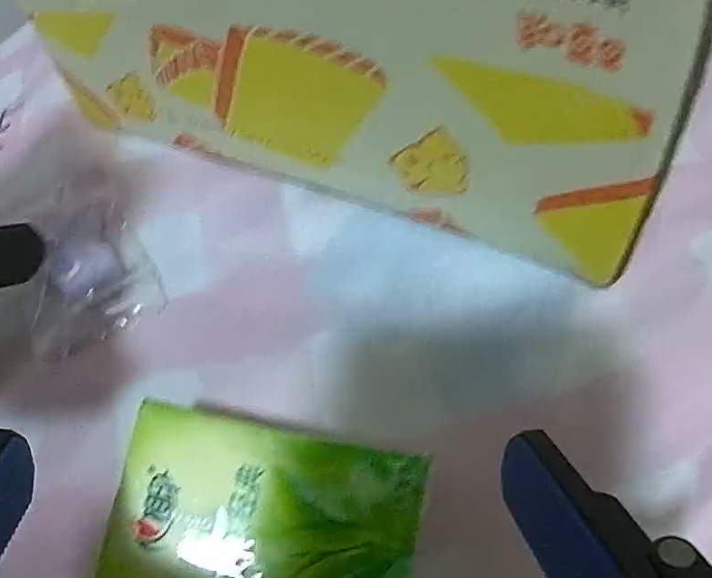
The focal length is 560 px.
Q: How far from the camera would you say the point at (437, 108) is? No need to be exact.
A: 14 cm
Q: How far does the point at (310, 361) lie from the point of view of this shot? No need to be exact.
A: 17 cm
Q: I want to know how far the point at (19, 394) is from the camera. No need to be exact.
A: 18 cm
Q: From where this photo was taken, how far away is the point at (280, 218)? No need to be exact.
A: 20 cm
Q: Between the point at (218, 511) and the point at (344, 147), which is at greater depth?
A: the point at (344, 147)
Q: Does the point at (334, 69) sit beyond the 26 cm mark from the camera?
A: no
